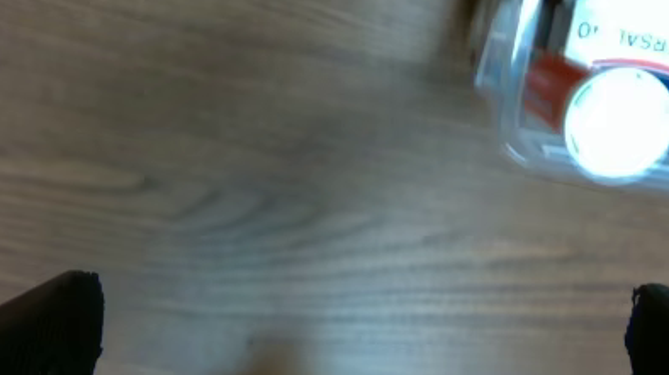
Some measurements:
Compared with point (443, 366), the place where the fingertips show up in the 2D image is higher.
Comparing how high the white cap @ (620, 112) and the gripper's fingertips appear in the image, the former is higher.
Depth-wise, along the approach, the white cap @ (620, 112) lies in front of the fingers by 8 cm.
